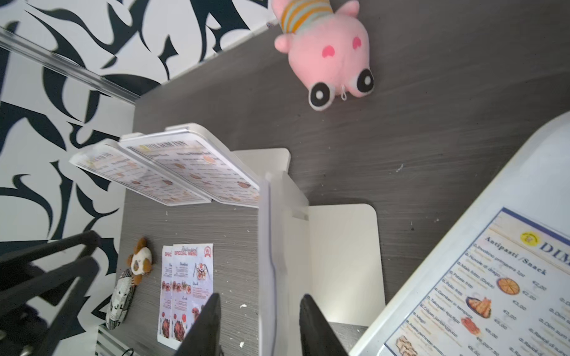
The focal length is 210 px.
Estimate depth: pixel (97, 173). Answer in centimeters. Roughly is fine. Roughly 38 centimeters
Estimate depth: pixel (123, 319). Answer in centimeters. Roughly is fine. Roughly 54 centimeters
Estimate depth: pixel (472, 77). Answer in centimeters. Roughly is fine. Roughly 28 centimeters
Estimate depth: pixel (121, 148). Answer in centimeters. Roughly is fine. Roughly 30 centimeters
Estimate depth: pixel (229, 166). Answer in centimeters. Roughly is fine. Roughly 24 centimeters
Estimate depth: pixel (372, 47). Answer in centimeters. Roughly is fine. Roughly 34 centimeters
